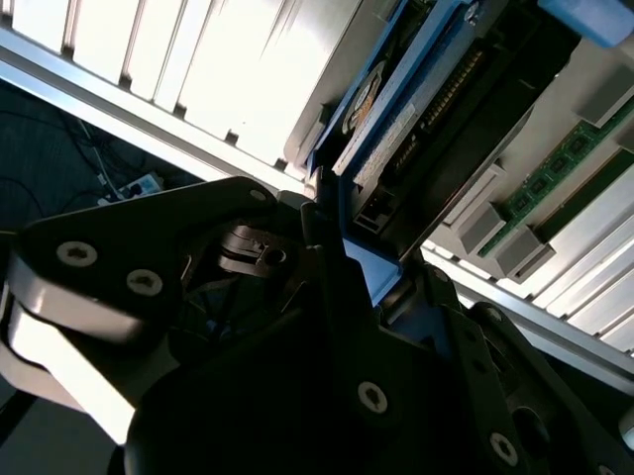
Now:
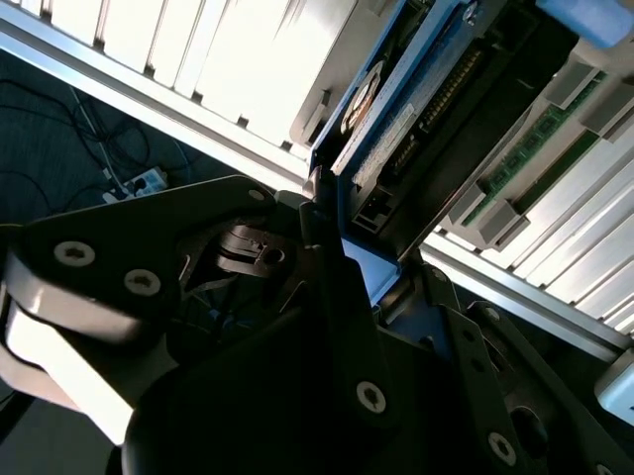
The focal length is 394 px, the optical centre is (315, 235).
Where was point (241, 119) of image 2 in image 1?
[229, 135]
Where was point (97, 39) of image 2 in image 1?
[66, 45]
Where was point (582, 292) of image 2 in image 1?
[609, 323]
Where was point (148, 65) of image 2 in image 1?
[124, 75]
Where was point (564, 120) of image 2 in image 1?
[599, 140]
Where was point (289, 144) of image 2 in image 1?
[284, 163]
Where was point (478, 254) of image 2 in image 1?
[494, 283]
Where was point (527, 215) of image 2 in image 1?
[551, 242]
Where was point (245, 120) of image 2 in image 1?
[234, 136]
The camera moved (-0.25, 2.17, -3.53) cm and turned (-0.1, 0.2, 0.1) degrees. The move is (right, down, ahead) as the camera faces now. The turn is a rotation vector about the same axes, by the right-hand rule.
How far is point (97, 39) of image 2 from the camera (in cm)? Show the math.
Match in image 1: (66, 45)
Lens distortion: small
With the camera's turn undone = (66, 45) rotated by (0.1, -0.2, -0.1) degrees = (64, 44)
Shift in x = 64 - 97 = -33 px
Pixels from centre = 64 - 315 = -251 px
Depth = (focal length * move right - pixels from centre * move ahead) / shift = (394 * (-0.25) - (-251) * (-3.53)) / (-33) = (-98.5 - 886.03) / (-33) = -984.53 / (-33) = 29.8 cm
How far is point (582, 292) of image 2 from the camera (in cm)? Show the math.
Match in image 1: (609, 323)
Lens distortion: small
With the camera's turn undone = (609, 323) rotated by (0.1, -0.2, -0.1) degrees = (607, 322)
Shift in y = 322 - 292 = 30 px
Pixels from centre = 322 - 235 = 87 px
Depth = (focal length * move down - pixels from centre * move ahead) / shift = (394 * 2.17 - 87 * (-3.53)) / 30 = (854.98 - (-307.11)) / 30 = 1162.09 / 30 = 38.7 cm
